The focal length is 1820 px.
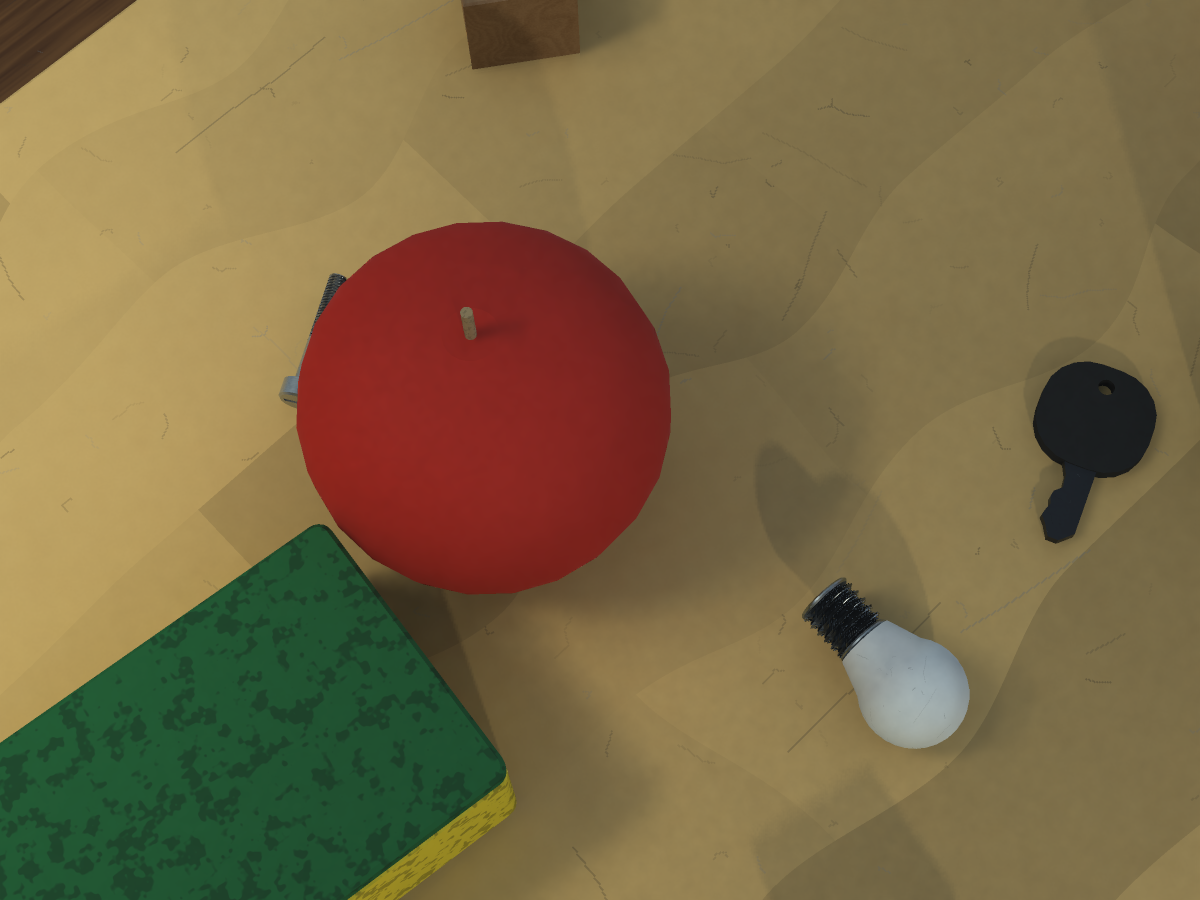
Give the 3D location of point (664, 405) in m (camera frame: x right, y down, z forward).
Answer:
(0.014, -0.010, 0.393)

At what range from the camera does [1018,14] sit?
19.16 inches

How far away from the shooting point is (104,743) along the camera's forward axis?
37.7 cm

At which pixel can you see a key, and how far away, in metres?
(1089, 435), 0.438 metres

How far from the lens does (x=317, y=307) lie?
1.504ft

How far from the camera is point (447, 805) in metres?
0.371

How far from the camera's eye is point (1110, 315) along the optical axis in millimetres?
454

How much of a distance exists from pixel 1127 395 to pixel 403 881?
20.6 cm

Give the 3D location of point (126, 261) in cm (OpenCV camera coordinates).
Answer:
(-12.1, -4.8, 46.4)

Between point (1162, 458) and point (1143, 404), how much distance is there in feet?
0.045

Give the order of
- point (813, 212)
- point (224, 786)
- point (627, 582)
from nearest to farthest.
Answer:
1. point (224, 786)
2. point (627, 582)
3. point (813, 212)

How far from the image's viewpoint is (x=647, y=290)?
18.05 inches

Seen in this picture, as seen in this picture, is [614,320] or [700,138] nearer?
[614,320]

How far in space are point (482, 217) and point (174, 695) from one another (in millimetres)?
152

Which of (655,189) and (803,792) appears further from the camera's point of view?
(655,189)

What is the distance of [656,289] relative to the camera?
45.9 centimetres

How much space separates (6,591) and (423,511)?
122mm

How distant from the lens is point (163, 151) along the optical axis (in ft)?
1.562
